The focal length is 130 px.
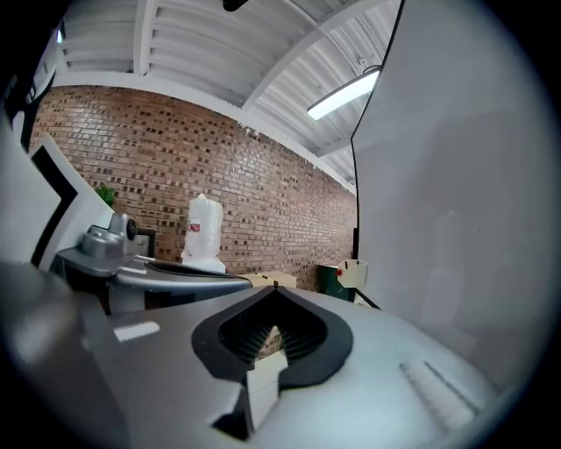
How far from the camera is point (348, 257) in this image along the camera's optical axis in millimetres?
3104

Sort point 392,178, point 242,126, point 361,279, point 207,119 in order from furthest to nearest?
point 242,126, point 207,119, point 361,279, point 392,178

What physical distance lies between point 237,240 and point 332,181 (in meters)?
2.45

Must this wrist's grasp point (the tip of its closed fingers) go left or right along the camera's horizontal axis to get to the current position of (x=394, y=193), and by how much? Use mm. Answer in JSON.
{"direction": "right", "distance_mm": 384}

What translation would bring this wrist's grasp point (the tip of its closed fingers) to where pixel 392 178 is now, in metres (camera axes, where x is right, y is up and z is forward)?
(0.388, 0.201, 0.251)

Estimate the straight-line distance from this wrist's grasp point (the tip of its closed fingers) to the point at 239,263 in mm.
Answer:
1373

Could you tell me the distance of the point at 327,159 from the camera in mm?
2849

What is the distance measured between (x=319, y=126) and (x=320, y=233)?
1887mm

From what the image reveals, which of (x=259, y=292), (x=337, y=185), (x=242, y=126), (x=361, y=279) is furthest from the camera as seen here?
(x=337, y=185)

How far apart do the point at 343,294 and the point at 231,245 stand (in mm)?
1816

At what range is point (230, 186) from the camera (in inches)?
52.44

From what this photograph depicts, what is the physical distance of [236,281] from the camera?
10.1 cm

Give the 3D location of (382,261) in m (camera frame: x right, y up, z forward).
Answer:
(0.371, -0.144, 0.397)

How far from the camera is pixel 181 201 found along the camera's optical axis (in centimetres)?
101.8

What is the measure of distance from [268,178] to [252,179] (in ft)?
0.82

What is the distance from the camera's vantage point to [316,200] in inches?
91.29

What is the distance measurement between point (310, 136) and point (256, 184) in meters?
1.57

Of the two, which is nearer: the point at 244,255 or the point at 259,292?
the point at 259,292

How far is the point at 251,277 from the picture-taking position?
1141 millimetres

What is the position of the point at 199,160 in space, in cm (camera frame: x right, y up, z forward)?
(-79.3, 61.0, 111.6)

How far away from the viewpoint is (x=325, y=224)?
8.042ft

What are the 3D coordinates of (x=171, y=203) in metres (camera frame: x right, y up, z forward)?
(-0.947, 0.158, 0.960)

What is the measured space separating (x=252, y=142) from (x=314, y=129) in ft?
4.02

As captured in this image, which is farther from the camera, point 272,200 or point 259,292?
point 272,200

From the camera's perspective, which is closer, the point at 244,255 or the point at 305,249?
the point at 244,255

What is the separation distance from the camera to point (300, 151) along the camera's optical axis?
210.6 cm

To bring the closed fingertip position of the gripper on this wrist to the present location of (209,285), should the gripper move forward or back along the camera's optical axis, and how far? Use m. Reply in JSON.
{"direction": "back", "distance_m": 0.026}
